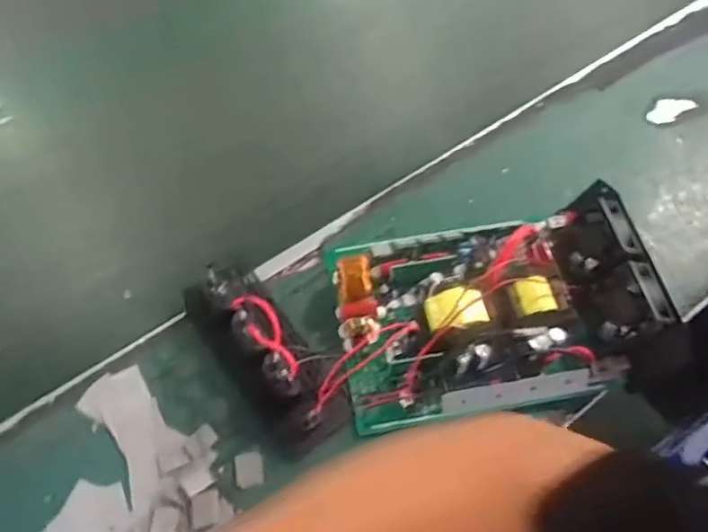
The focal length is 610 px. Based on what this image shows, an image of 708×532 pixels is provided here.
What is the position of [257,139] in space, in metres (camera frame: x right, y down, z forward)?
(-0.191, -0.249, 1.206)

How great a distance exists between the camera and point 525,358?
53.5 cm

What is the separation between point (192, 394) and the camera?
1.746ft

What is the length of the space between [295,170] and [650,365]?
0.755 meters

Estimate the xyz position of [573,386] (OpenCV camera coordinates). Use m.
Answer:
(0.186, 0.102, 0.518)

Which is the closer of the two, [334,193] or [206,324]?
[206,324]

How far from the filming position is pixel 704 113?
2.279 ft

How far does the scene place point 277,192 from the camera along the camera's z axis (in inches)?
48.16

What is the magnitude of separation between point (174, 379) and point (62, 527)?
139mm

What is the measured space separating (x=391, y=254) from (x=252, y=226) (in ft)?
2.278

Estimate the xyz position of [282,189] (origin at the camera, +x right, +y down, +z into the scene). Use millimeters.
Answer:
(-142, -153, 1219)

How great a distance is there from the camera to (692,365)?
1055 millimetres

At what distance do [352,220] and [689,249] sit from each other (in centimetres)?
33.5

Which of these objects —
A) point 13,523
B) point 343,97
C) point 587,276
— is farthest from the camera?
point 343,97

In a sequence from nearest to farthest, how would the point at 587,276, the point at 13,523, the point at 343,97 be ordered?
the point at 13,523
the point at 587,276
the point at 343,97

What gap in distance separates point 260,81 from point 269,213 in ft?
0.842

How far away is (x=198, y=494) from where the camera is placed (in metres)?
0.484

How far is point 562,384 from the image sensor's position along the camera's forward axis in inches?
20.34

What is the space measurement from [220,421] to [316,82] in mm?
813

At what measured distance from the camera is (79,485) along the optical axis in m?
0.492

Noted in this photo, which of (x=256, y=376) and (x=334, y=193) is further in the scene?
(x=334, y=193)

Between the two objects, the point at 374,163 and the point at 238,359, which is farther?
the point at 374,163

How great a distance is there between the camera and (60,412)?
520 mm
